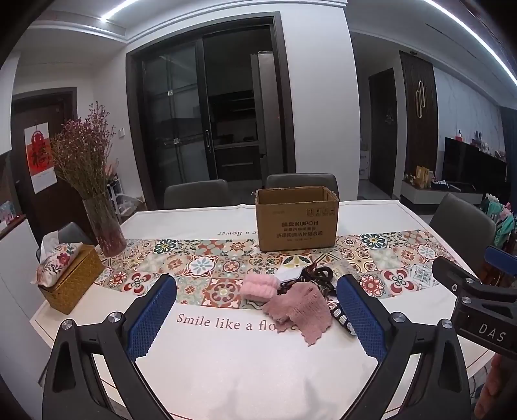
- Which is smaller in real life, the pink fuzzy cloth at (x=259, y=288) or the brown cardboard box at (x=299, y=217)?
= pink fuzzy cloth
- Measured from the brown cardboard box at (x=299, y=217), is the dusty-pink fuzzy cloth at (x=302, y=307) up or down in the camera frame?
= down
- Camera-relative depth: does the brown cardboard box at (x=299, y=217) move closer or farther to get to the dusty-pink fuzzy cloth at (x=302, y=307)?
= closer
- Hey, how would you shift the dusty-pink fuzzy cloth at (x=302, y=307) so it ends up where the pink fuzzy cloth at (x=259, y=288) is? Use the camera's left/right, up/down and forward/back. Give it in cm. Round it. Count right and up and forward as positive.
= (-8, +2, +6)
